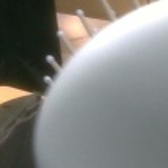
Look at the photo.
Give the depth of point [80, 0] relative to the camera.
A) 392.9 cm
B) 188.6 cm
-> B
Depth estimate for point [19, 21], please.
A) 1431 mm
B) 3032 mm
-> A
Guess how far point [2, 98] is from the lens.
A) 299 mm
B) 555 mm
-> B
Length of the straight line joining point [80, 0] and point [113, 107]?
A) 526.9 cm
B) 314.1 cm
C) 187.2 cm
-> C
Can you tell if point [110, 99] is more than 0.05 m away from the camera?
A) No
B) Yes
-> B
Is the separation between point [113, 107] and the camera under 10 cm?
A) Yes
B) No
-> A
